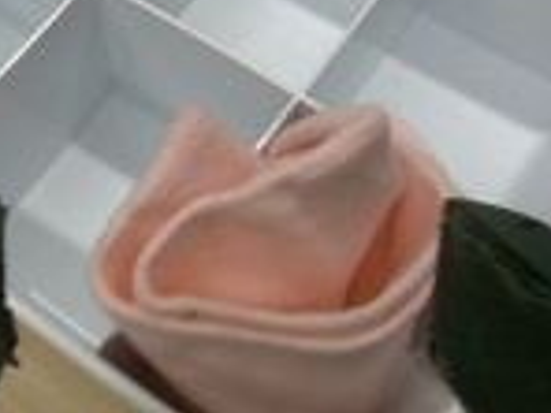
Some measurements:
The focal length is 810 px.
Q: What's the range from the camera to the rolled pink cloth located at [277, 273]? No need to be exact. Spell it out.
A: fifteen centimetres
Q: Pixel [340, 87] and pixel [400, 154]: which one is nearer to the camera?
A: pixel [400, 154]
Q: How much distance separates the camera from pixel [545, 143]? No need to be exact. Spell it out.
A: twenty-five centimetres
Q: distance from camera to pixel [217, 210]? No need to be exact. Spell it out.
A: fourteen centimetres
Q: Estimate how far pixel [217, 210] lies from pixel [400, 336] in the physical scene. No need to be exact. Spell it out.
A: four centimetres
